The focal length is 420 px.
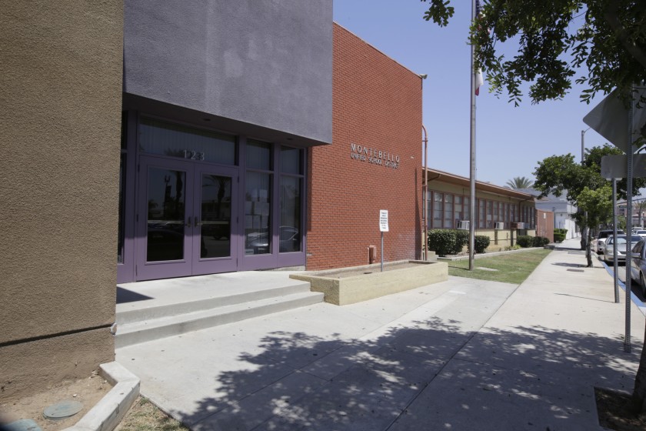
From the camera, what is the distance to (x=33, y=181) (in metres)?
3.68

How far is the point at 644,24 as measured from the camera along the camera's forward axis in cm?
380

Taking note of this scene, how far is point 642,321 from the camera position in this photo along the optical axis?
7766 millimetres

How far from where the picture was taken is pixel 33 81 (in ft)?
12.2

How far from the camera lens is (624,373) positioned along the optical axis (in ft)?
16.0

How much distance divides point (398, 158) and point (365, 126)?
7.36ft

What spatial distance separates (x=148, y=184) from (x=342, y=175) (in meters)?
5.53

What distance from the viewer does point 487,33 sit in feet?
18.6

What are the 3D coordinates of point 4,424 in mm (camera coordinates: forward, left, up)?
(3115, 2376, -1556)

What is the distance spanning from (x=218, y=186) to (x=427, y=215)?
1338 centimetres

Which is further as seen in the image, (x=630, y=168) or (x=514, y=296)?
(x=514, y=296)

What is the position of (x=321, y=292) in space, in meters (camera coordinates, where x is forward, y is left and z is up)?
(8.33, 0.04, -1.54)

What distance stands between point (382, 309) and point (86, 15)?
651 cm

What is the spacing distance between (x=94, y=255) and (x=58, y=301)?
507 mm

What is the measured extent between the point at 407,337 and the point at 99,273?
425 cm

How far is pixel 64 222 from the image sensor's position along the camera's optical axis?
12.7 ft

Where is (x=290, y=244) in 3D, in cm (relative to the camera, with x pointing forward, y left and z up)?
(1071, 84, -74)

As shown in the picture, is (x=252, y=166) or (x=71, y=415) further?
(x=252, y=166)

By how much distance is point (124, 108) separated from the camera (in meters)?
7.39

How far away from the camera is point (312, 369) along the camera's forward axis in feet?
15.7

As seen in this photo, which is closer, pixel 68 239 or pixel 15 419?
pixel 15 419

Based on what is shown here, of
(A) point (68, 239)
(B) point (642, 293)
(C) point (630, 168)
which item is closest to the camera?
(A) point (68, 239)

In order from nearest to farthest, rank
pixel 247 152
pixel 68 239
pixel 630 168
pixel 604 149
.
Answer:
pixel 68 239
pixel 630 168
pixel 247 152
pixel 604 149
